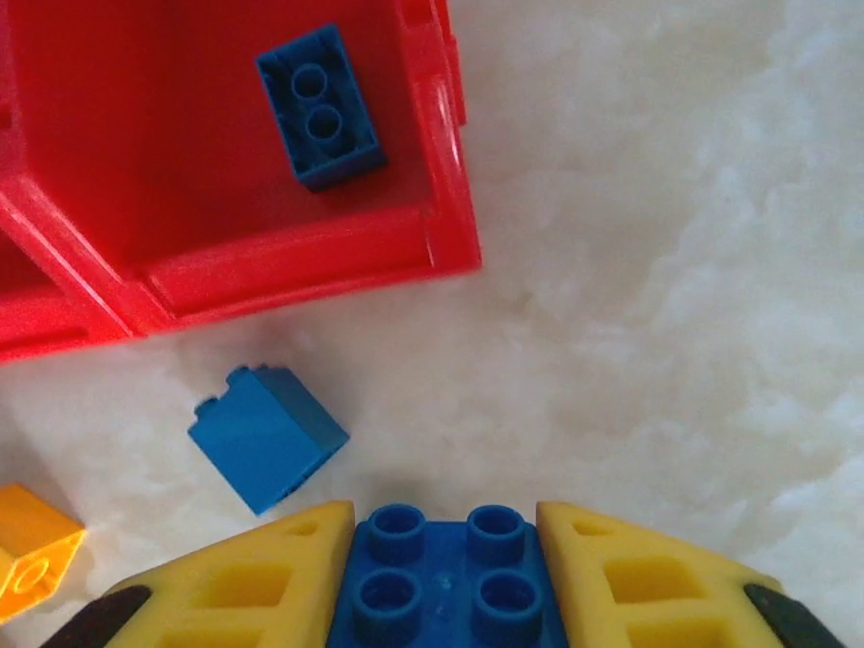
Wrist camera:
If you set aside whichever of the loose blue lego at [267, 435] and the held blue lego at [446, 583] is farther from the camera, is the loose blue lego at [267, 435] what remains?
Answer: no
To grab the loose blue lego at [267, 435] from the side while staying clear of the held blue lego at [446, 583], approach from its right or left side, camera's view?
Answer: left
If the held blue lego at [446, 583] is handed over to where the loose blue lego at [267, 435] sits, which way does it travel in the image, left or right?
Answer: left
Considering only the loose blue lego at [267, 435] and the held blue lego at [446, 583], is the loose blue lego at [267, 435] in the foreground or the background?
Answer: the background
